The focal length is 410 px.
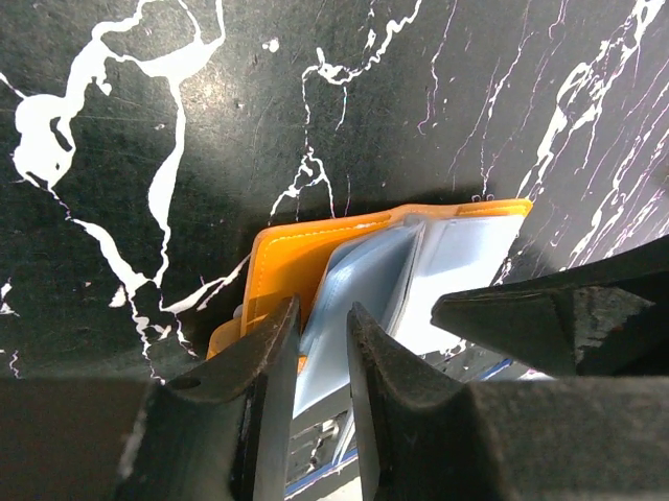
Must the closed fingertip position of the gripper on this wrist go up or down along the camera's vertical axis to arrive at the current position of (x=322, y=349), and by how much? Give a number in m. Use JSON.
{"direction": "down", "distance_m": 0.020}

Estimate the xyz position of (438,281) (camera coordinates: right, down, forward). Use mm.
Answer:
(55, 14, 202)

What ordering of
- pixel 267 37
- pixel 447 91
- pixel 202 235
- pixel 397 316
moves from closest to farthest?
1. pixel 267 37
2. pixel 202 235
3. pixel 447 91
4. pixel 397 316

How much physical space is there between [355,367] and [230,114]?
7.3 cm

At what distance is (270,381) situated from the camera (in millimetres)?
78

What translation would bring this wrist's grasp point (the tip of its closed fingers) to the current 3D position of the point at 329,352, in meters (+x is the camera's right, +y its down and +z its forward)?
(0.003, 0.023, 0.023)

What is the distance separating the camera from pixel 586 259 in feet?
1.266

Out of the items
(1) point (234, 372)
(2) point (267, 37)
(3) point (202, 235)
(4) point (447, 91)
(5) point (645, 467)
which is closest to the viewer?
(5) point (645, 467)

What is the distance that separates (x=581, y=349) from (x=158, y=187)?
16.6 centimetres

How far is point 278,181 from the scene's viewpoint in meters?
0.129

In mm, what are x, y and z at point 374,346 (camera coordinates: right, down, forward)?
(11, 22, 97)

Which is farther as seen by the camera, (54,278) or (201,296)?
(201,296)

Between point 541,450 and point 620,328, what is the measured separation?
0.154 metres

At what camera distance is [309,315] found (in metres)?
0.152

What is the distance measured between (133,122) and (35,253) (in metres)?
0.040

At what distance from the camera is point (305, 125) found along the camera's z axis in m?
0.123

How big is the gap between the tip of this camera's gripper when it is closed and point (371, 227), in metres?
0.035

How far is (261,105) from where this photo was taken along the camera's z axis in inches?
4.38

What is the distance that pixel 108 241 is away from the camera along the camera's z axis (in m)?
0.108

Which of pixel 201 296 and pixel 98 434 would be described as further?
pixel 201 296

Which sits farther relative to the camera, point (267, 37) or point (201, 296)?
point (201, 296)

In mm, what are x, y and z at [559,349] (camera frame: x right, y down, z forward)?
(96, 39, 167)

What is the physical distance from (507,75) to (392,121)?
60mm

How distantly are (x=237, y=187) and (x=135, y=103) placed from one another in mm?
37

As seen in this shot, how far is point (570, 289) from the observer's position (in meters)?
0.149

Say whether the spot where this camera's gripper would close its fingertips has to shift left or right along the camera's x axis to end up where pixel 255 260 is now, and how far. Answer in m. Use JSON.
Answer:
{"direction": "left", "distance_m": 0.021}

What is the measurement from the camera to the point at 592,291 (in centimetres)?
14.6
